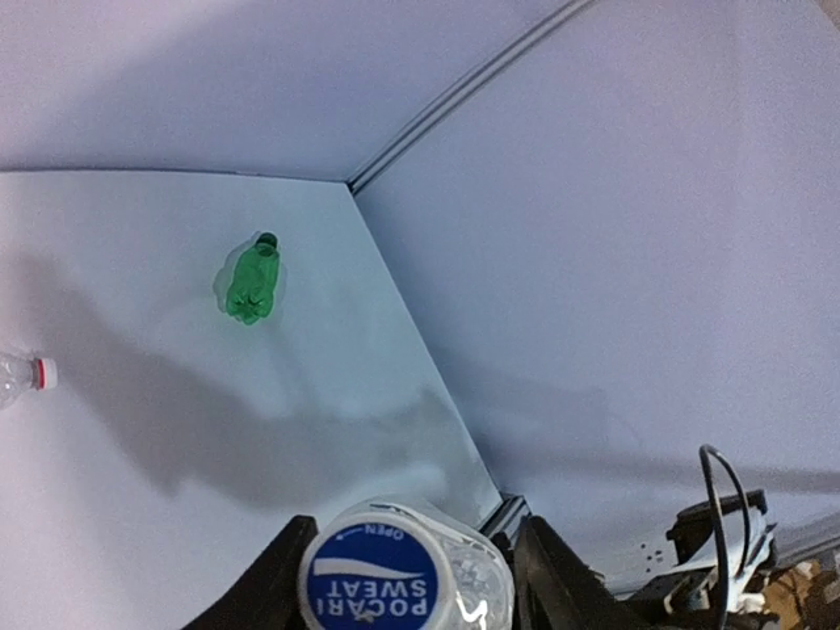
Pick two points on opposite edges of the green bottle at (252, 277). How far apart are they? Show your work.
True size ≈ 5.6 cm
Endpoints: (234, 274), (276, 282)
Size in the image = √((276 - 234)² + (282 - 274)²) = 43 px
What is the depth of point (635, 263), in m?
0.661
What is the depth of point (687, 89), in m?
0.565
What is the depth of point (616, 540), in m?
0.726
